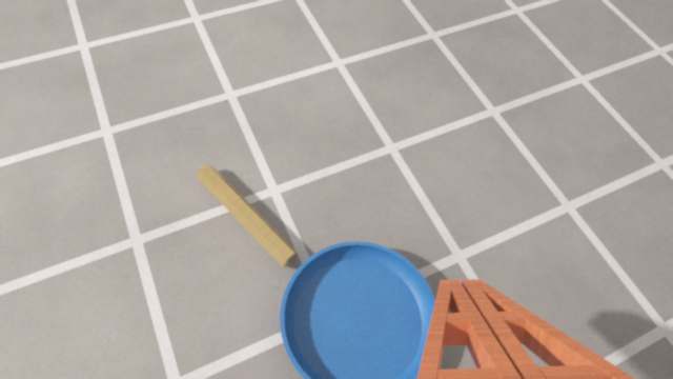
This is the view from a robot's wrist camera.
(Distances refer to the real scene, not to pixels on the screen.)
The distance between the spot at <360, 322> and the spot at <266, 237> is 4.6 cm.
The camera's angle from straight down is 30 deg.
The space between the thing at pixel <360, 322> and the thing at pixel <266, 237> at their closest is 0.5 cm.
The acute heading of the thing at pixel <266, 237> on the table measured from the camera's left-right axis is 45 deg.
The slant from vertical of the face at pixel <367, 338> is 90 deg.
